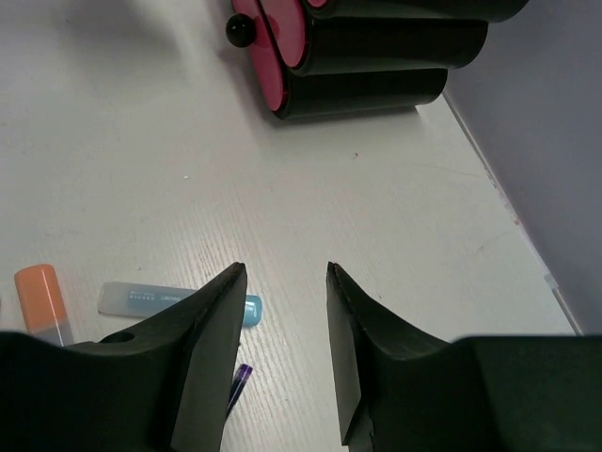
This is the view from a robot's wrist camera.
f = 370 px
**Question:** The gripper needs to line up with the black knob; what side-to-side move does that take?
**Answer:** 54 millimeters to the left

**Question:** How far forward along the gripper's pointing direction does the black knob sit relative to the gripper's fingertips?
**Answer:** 291 millimeters

